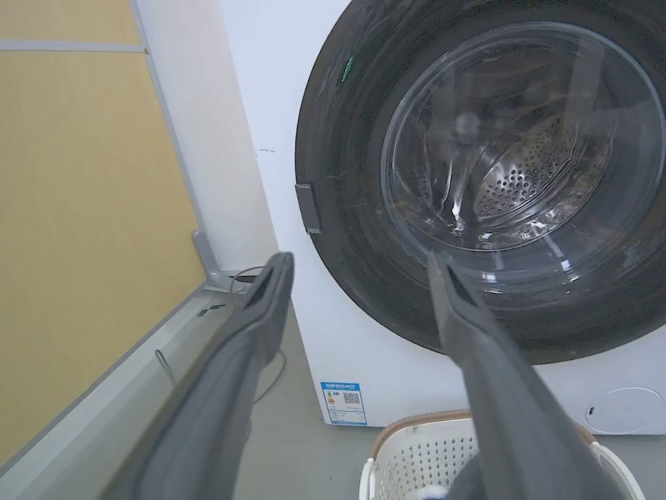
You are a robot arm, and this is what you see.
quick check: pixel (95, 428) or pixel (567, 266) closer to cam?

I'd say pixel (567, 266).

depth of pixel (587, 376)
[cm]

The camera is 46.4 cm from pixel (587, 376).

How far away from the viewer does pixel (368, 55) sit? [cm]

About 32.4 cm.

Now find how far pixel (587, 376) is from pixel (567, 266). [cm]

approx 19.5 cm

